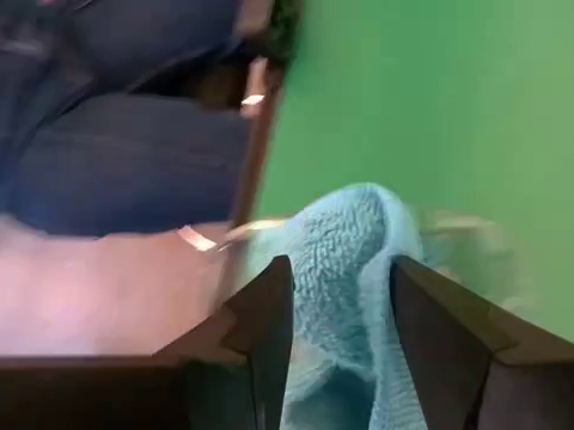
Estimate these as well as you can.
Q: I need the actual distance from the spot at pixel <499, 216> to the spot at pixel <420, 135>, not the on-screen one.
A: 8.1 cm.
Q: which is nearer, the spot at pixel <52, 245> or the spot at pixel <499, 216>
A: The spot at pixel <499, 216>.
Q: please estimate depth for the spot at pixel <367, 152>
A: 30.0 cm.
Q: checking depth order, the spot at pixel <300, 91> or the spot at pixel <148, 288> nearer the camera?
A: The spot at pixel <300, 91>.
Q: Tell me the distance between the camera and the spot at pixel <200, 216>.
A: 51.9 cm.
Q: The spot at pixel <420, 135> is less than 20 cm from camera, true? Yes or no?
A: No.
